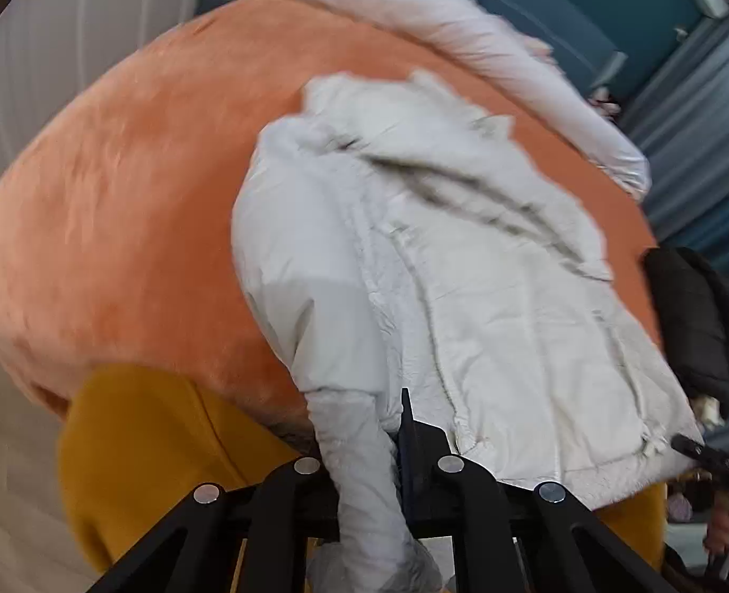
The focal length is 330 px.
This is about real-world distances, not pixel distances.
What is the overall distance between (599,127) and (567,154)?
291 millimetres

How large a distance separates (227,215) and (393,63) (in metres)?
0.61

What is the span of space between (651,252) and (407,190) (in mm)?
898

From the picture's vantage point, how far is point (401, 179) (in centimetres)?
33.2

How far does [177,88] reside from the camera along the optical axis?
324 millimetres

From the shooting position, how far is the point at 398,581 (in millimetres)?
56

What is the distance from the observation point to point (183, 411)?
0.561ft

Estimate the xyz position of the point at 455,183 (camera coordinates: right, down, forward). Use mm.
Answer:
(100, -127, 342)

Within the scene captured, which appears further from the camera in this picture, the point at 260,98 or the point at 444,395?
the point at 260,98

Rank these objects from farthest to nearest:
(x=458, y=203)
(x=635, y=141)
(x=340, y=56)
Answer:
(x=635, y=141) → (x=340, y=56) → (x=458, y=203)

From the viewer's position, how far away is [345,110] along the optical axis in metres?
0.34

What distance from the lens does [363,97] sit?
36.5 centimetres

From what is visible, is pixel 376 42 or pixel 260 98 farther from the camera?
pixel 376 42

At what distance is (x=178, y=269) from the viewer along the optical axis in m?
0.22

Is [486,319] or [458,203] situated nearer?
[486,319]

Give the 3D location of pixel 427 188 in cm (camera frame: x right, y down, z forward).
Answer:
(6.6, -11.6, 33.4)

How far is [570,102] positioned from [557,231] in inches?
33.07

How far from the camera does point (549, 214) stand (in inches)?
15.18

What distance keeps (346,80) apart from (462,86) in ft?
1.62

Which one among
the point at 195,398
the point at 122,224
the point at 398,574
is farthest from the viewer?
the point at 122,224

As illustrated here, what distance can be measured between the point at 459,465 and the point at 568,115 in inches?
47.93

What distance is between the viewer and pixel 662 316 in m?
0.57

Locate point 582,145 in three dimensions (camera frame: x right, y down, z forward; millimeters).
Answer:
(785, -576, 913)
